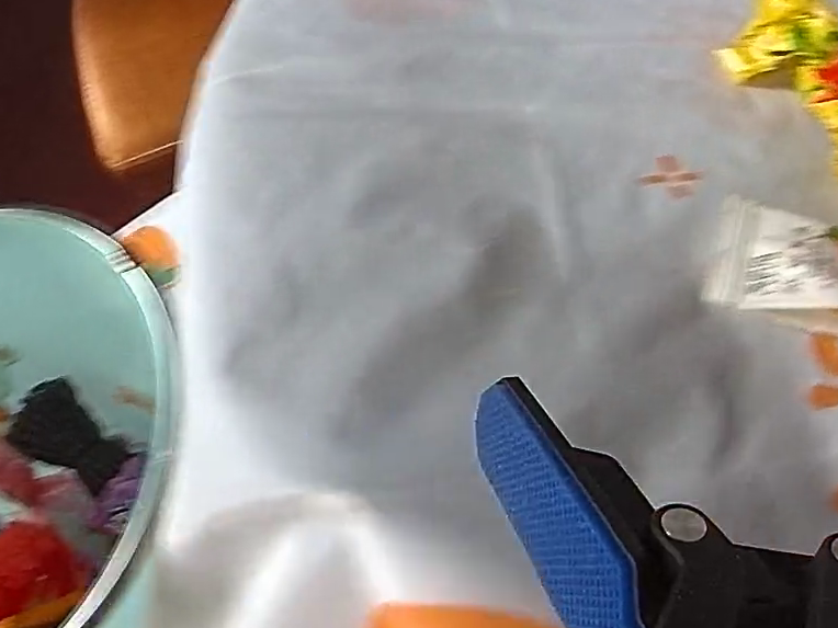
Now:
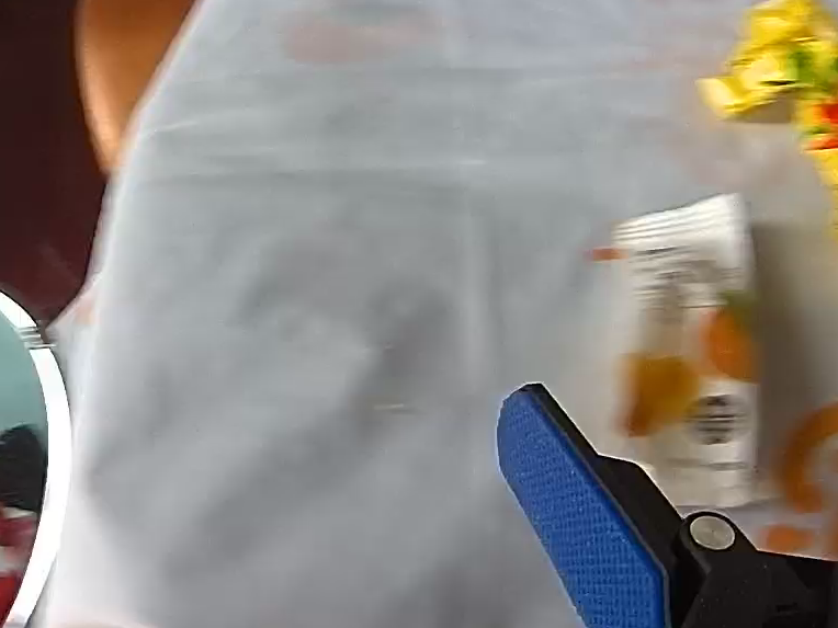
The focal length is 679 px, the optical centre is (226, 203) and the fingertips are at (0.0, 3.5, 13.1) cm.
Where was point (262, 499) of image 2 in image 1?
[408, 368]
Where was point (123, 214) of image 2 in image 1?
[208, 144]
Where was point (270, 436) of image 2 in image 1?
[404, 316]
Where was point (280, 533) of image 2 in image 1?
[430, 393]
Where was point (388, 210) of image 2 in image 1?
[468, 141]
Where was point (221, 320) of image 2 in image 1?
[336, 226]
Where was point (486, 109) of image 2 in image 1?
[537, 66]
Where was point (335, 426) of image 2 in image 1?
[458, 309]
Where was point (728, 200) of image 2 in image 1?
[746, 145]
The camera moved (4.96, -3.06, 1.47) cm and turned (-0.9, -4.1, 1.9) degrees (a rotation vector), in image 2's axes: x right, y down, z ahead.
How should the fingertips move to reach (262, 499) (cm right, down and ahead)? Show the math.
In image 1: (408, 368)
Lens distortion: large, but it has little effect on this depth
Without the rotation = (408, 368) rotated by (0.9, 4.1, -1.9) degrees = (466, 353)
Disparity in x = 466 − 262 = 204 px
Pixels from centre = 466 − 226 = 240 px
Depth = (focal length × move right − pixels from centre × move ahead) ÷ disparity = (679 × 4.96 − 240 × 1.47) ÷ 204 = (3367.84 − 352.8) ÷ 204 = 3015.04 ÷ 204 = 14.8 cm
Right of the camera ≈ 0.8 cm
Down from the camera ≈ 6.9 cm
Offset = (right, down, depth) − fingertips = (0.8, 6.9, 14.8) − (0.0, 3.5, 13.1) = (0.8, 3.4, 1.7) cm
Is that point where the fingertips would close? no
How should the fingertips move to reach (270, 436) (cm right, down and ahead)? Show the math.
In image 1: (404, 316)
Lens distortion: small
Without the rotation = (404, 316) rotated by (0.9, 4.1, -1.9) degrees = (460, 301)
Disparity in x = 460 − 270 = 190 px
Pixels from centre = 460 − 226 = 234 px
Depth = (focal length × move right − pixels from centre × move ahead) ÷ disparity = (679 × 4.96 − 234 × 1.47) ÷ 190 = (3367.84 − 343.98) ÷ 190 = 3023.86 ÷ 190 = 15.9 cm
Right of the camera ≈ 1.1 cm
Down from the camera ≈ 5.7 cm
Offset = (right, down, depth) − fingertips = (1.1, 5.7, 15.9) − (0.0, 3.5, 13.1) = (1.1, 2.2, 2.8) cm
Is that point where the fingertips would close? no
